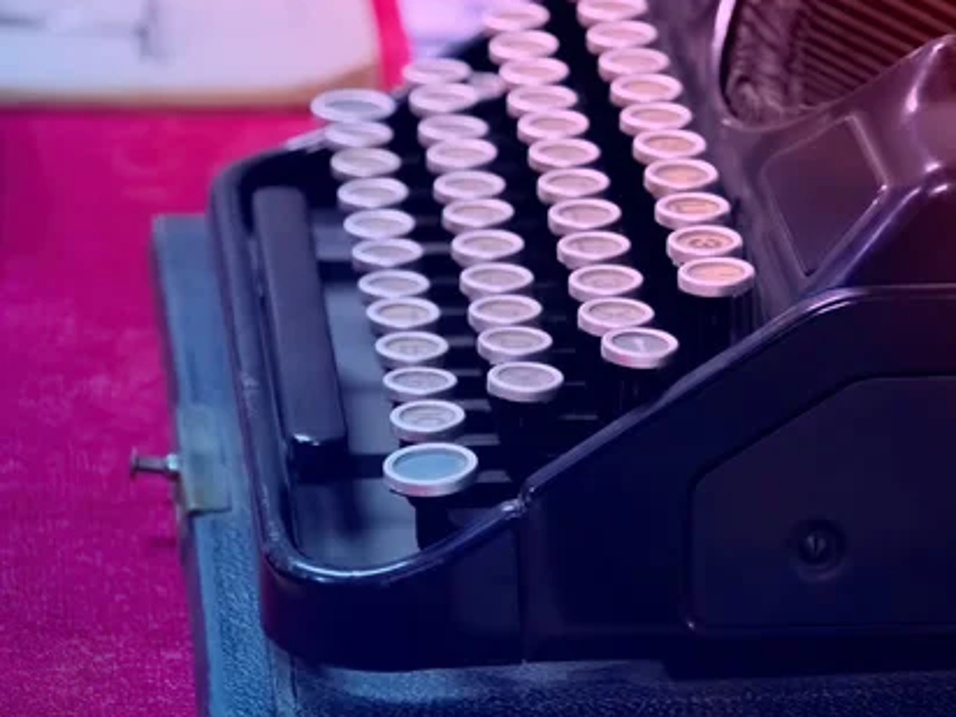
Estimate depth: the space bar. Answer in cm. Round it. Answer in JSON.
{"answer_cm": 75}
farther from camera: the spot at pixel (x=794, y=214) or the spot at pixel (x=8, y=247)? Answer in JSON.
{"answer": "spot at pixel (x=8, y=247)"}
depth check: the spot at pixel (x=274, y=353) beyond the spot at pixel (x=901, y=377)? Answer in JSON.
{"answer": true}
